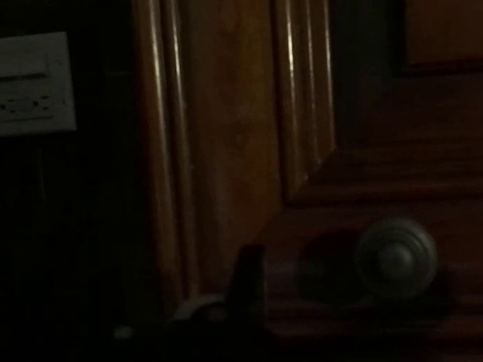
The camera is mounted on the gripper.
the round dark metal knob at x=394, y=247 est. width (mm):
26
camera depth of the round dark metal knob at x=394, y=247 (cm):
16.6
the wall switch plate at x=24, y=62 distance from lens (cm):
60.0
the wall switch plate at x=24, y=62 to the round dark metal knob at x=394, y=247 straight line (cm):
58.9
